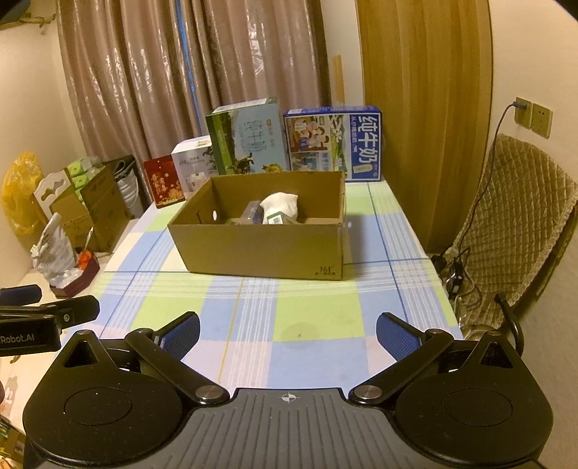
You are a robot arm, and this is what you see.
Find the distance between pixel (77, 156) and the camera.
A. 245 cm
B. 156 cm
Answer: B.
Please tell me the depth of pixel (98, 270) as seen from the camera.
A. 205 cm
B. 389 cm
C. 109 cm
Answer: C.
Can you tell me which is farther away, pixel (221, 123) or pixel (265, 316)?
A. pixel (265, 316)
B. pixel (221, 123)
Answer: B.
